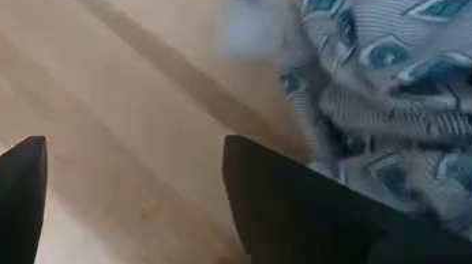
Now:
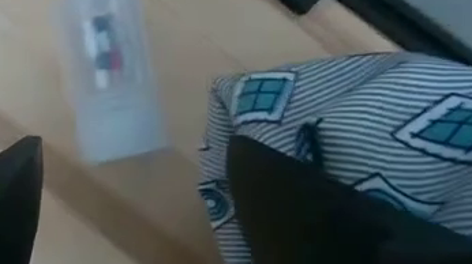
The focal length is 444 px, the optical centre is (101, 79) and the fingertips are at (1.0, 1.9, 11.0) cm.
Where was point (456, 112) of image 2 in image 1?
out of view
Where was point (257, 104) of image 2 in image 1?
[319, 5]
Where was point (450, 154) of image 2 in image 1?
[438, 20]
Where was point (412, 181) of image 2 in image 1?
[412, 37]
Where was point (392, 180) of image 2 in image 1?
[399, 36]
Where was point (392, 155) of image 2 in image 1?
[402, 24]
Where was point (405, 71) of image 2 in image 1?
out of view
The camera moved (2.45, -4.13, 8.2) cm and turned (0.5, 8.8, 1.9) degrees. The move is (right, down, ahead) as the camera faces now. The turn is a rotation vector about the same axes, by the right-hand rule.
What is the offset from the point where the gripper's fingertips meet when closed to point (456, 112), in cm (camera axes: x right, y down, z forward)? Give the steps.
In image 1: out of view, so can't triangulate
Estimated depth ≈ 9.8 cm
Right of the camera ≈ 8.0 cm
Down from the camera ≈ 0.7 cm
From the fingertips = (right, down, depth) - fingertips = (8.0, 0.7, 9.8) - (1.0, 1.9, 11.0) = (7.0, -1.2, -1.2) cm
Is that point where the fingertips would close? no
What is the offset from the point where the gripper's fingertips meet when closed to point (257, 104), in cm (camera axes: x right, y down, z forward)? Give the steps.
In image 1: (319, 5)
Lens distortion: small
Without the rotation = (319, 5) rotated by (-0.5, -8.8, -1.9) degrees = (237, 8)
Shift in y = 8 - 104 = -96 px
Pixels from centre = 8 - 79 = -71 px
Depth = (focal length × move down - pixels from centre × move ahead) / shift = (444 × (-4.13) - (-71) × 8.2) / (-96) = (-1833.72 - (-582.2)) / (-96) = -1251.52 / (-96) = 13.0 cm
Right of the camera = (x - centre x) × depth / focal length = (257 - 101) × 13.0 / 444 = 4.6 cm
Down from the camera = (y - centre y) × depth / focal length = (104 - 79) × 13.0 / 444 = 0.7 cm
From the fingertips = (right, down, depth) - fingertips = (4.6, 0.7, 13.0) - (1.0, 1.9, 11.0) = (3.6, -1.2, 2.0) cm
Is that point where the fingertips would close? no
